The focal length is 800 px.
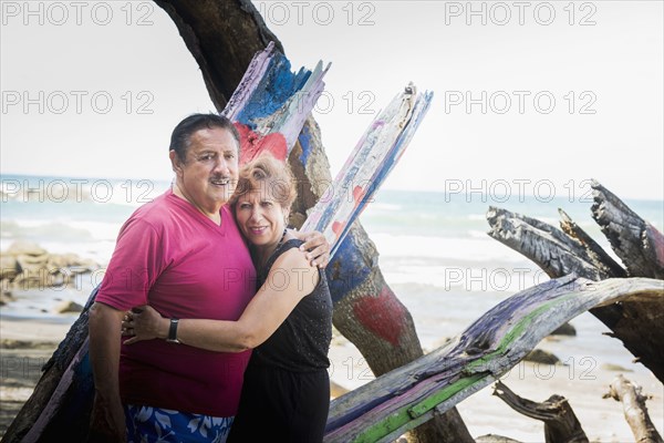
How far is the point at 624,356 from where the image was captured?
993cm

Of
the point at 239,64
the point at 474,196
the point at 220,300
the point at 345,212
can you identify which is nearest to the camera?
the point at 220,300

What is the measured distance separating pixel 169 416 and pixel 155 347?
10.4 inches

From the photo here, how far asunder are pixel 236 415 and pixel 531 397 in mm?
5740

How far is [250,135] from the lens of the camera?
3.59m

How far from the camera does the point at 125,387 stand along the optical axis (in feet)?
9.52

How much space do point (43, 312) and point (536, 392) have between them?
6.81 metres

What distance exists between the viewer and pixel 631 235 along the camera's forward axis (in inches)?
195

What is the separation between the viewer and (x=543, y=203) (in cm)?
2964

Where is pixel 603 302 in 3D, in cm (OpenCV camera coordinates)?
(152, 46, 448)

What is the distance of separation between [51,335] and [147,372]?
717 cm

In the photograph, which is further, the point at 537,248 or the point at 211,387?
the point at 537,248

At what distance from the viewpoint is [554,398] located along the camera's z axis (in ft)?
16.9

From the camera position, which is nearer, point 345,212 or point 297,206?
point 345,212

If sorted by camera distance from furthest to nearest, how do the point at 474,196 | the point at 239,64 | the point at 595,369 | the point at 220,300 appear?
1. the point at 474,196
2. the point at 595,369
3. the point at 239,64
4. the point at 220,300

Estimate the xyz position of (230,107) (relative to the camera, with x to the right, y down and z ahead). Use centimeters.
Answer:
(-47, -52, 371)

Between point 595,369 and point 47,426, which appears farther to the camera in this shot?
point 595,369

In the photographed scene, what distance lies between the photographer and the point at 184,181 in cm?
293

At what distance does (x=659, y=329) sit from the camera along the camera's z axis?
510 centimetres

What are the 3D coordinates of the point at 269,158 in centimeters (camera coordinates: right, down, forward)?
(-25, -25, 320)

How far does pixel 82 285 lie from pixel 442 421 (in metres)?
11.7

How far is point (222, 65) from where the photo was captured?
4.41m

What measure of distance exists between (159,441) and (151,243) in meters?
0.73
